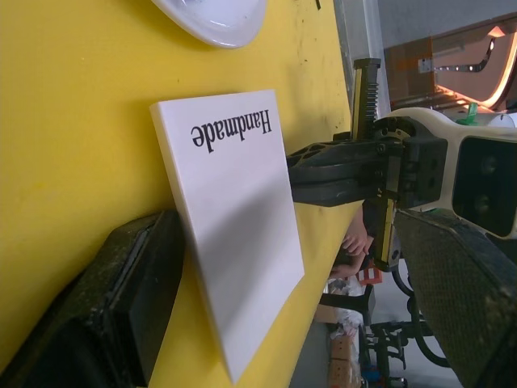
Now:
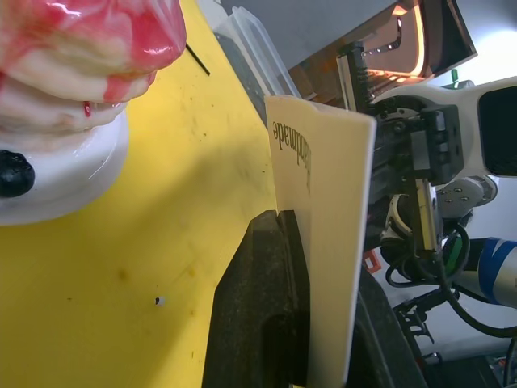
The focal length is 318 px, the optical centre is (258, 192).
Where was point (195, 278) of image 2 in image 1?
hidden
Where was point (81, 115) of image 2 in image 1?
out of view
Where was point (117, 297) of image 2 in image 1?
hidden
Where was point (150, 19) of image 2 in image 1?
out of view
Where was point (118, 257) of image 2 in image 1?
hidden
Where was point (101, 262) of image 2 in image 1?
hidden
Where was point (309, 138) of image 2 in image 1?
moved
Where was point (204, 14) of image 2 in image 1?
out of view
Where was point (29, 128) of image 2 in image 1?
out of view
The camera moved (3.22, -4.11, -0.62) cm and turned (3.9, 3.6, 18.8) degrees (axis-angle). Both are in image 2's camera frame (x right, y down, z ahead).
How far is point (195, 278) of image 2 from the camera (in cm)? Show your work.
In image 1: hidden, so can't triangulate
Depth ≈ 16.7 cm
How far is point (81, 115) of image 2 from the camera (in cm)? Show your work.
In image 1: out of view, so can't triangulate
Depth ≈ 10.3 cm
